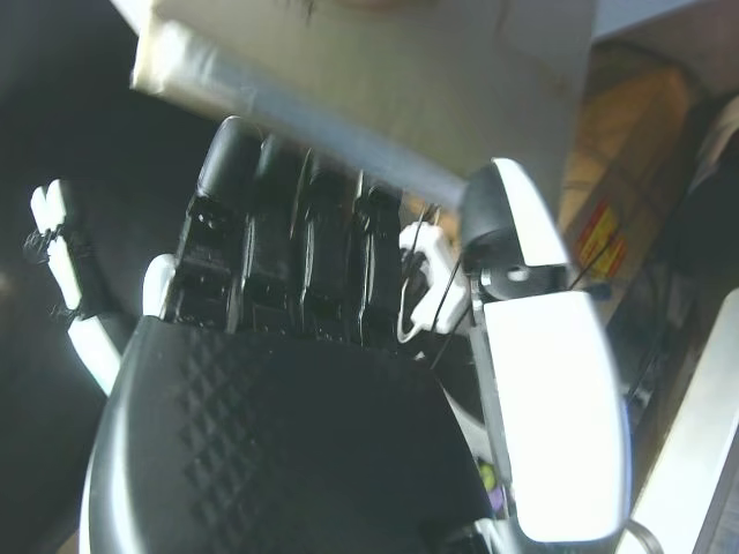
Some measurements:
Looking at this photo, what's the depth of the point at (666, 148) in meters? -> about 0.592 metres
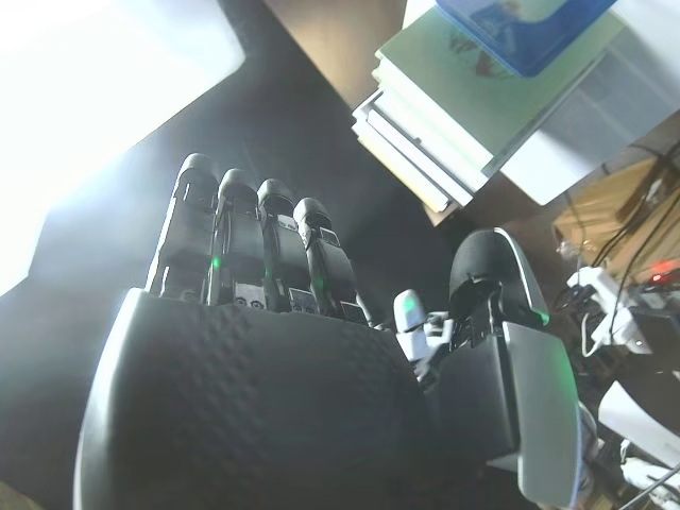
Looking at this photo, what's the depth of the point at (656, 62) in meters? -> about 0.388 metres
